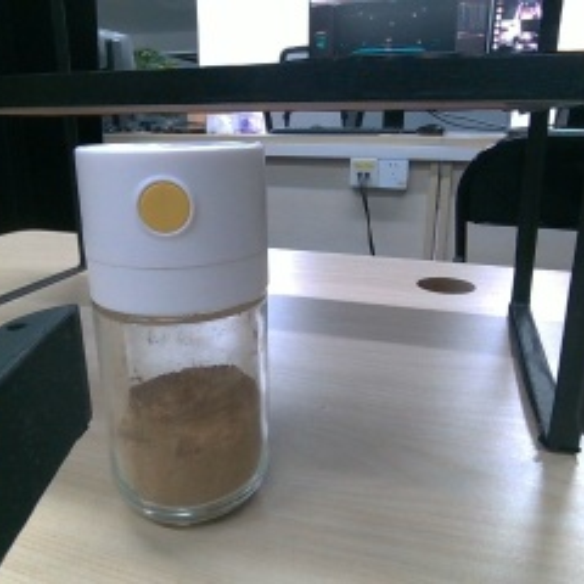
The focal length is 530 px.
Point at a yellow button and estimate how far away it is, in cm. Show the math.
Location: (164, 203)
Endpoints: (139, 206), (191, 206)
Apparent size = 191 - 139 = 52 px
True size ≈ 1.7 cm
Depth = focal length × true size / apparent size = 530 × 1.7 / 52 = 17.3 cm
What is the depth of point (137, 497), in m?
0.230
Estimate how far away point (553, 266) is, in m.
1.523
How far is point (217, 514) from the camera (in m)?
0.231
